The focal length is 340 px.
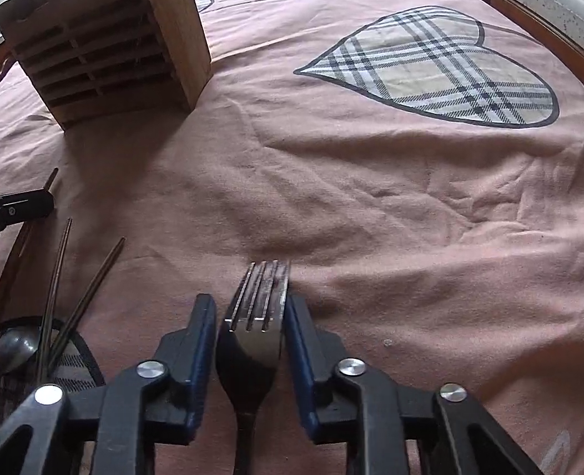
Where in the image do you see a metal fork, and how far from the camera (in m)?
(258, 296), 0.121 m

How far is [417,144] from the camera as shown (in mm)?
170

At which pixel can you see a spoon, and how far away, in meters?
(15, 348), 0.127 meters

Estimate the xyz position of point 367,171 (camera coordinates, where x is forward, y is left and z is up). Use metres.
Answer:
(0.167, -0.038, 0.032)

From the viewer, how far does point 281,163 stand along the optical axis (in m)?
0.179

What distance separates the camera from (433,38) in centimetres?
23.6

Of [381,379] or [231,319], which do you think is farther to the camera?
[231,319]

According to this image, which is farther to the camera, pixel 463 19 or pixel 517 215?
pixel 463 19

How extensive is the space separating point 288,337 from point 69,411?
6.9 centimetres

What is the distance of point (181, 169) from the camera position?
0.188m

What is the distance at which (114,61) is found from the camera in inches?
7.65

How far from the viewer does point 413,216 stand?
14.8 centimetres

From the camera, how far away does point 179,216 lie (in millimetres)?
166

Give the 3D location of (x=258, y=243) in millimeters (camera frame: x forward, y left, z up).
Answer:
(151, 15, -2)

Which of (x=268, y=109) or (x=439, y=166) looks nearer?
(x=439, y=166)

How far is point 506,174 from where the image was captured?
0.149 m

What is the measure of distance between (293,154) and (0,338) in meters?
0.197

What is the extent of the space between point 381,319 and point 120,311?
11.1cm

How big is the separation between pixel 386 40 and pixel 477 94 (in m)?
0.102
